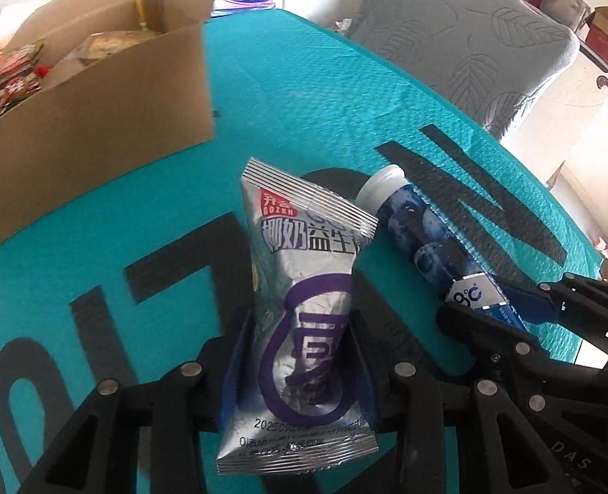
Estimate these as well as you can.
Input: what depth is point (x=312, y=48) at
A rough figure will do. Tell me briefly.
Output: 284 millimetres, roughly.
Input: Point (x=119, y=315) — depth? A rough figure will do. Answer in a sentence.
Output: The camera is 117 millimetres from point (x=119, y=315).
Input: What depth would a depth sensor at the camera report for point (x=356, y=157)? A rough figure will do. Tell me briefly.
Output: Close to 188 millimetres.
Input: What's the additional depth of point (x=407, y=37) compared with point (x=202, y=302)? A rough figure will do. Tell me briefly.
Output: 265 millimetres, approximately.
